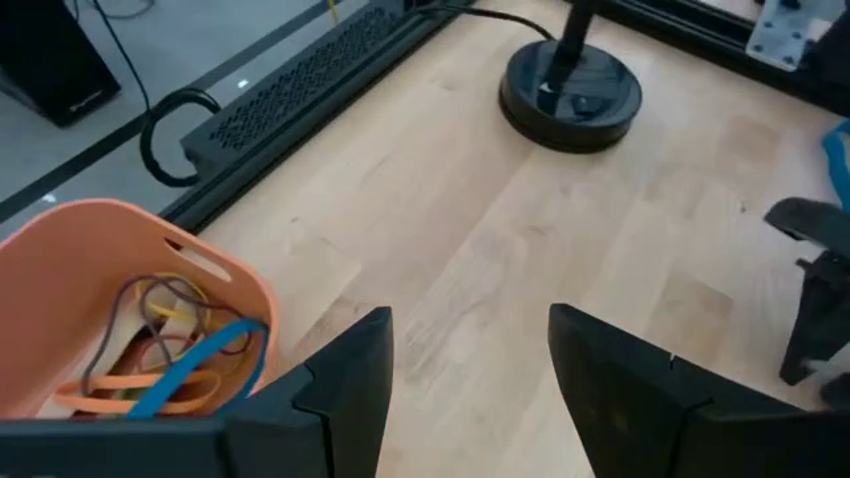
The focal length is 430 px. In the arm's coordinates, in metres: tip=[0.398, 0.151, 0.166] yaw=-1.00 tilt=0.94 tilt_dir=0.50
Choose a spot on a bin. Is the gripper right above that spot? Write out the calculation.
Bin: at (80, 266)
Spot straight below the gripper: (416, 436)
Offset right in the image ≈ -0.194 m
Offset up in the image ≈ 0.076 m
Image right, in the arm's axes = (cos(yaw), sin(yaw)) = (cos(-1.00), sin(-1.00)) = (0.540, -0.841)
Image up, in the arm's axes = (-sin(yaw), cos(yaw)) = (0.841, 0.540)
Move = offset right * image right + offset up * image up = -0.194 * (0.540, -0.841) + 0.076 * (0.841, 0.540) = (-0.041, 0.204) m
New position = tip + move = (0.398, 0.151) + (-0.041, 0.204) = (0.357, 0.355) m
Length of the move = sqrt((-0.041)^2 + 0.204^2) = 0.208 m
Lined up (within 0.02 m)? 0.208 >= 0.02, so no
